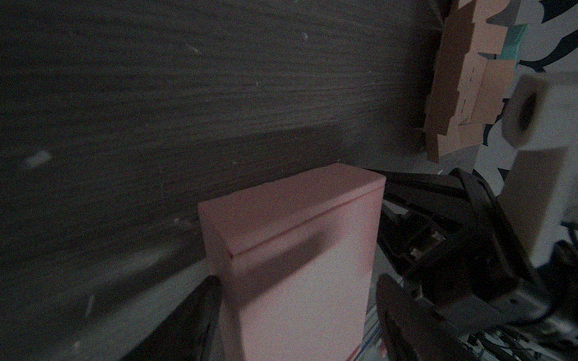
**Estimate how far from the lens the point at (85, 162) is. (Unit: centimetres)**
7.1

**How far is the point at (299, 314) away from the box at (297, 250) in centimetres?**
3.8

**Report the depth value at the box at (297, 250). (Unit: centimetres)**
9.2

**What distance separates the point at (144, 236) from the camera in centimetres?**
8.8

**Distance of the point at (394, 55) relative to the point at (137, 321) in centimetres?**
23.7

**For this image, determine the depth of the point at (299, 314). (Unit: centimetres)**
10.5

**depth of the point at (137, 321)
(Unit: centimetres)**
9.5

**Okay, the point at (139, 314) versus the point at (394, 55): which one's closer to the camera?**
point at (139, 314)

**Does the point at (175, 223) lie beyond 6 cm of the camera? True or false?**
true

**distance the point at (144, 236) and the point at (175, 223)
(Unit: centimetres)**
1.2

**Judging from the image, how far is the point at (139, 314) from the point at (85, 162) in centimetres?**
7.0

